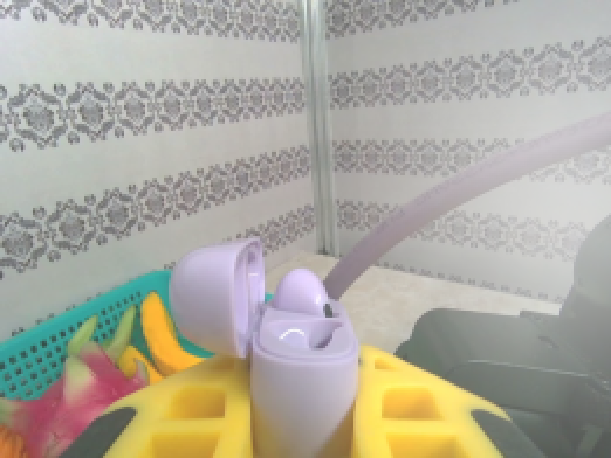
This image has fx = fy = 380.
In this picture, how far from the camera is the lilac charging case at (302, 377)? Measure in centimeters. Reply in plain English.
The camera is 6.1 cm from the lilac charging case at (302, 377).
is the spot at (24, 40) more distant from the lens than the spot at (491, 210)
nope
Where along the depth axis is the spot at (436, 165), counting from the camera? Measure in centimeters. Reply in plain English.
It's about 69.9 cm away.
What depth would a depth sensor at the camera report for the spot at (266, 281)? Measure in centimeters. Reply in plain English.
Somewhere near 73.8 cm.
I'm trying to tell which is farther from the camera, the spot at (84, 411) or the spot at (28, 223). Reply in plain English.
It's the spot at (28, 223).
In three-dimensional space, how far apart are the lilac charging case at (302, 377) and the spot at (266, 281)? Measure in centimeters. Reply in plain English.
About 68.3 cm apart.
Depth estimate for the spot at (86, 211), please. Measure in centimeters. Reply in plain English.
48.3 cm, roughly.
